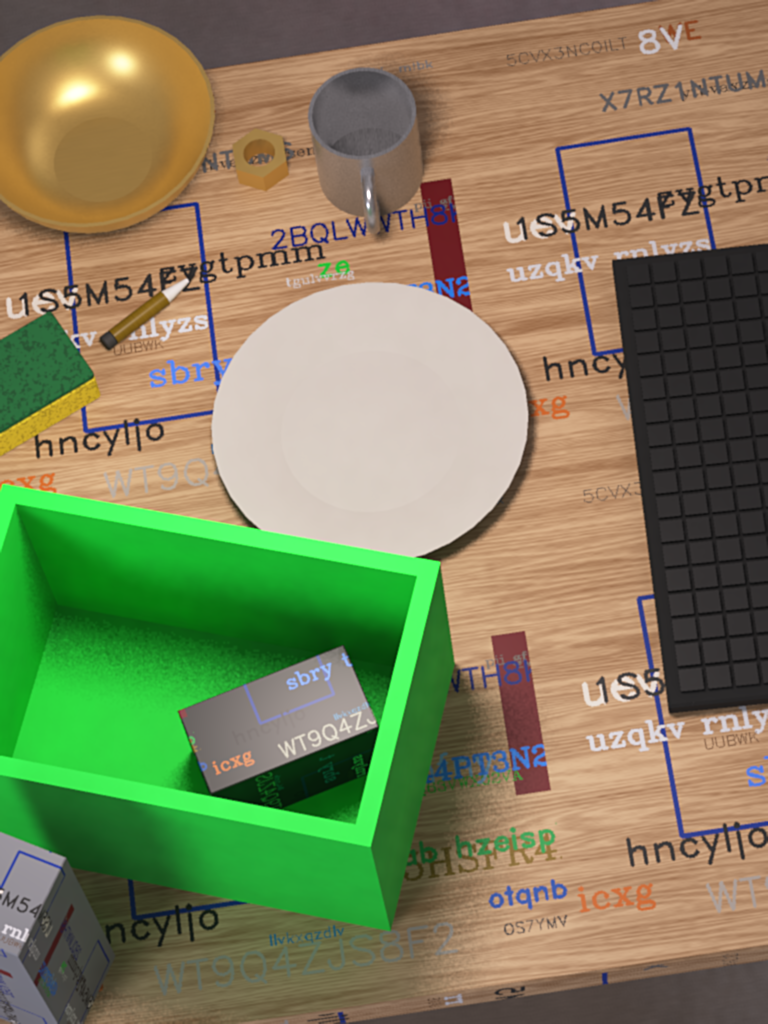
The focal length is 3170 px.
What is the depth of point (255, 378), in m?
2.31
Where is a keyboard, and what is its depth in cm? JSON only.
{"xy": [702, 463], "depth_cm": 225.6}
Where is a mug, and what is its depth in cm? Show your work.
Location: (366, 143)
Opposite edges: (354, 68), (380, 215)
Size in pixels = √((380 - 354)² + (215 - 68)²) = 149 px
Actual size ≈ 11.0 cm
Depth = focal length × actual size / size in pixels = 3170 × 11.0 / 149 = 234.0 cm
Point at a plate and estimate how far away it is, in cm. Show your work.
Location: (370, 419)
Opposite edges: (219, 387), (525, 441)
Size in pixels = √((525 - 219)² + (441 - 387)²) = 311 px
Actual size ≈ 22.8 cm
Depth = focal length × actual size / size in pixels = 3170 × 22.8 / 311 = 232.4 cm
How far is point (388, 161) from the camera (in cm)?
231.9
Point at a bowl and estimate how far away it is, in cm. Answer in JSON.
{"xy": [100, 123], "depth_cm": 243.1}
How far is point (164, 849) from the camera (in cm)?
208.9
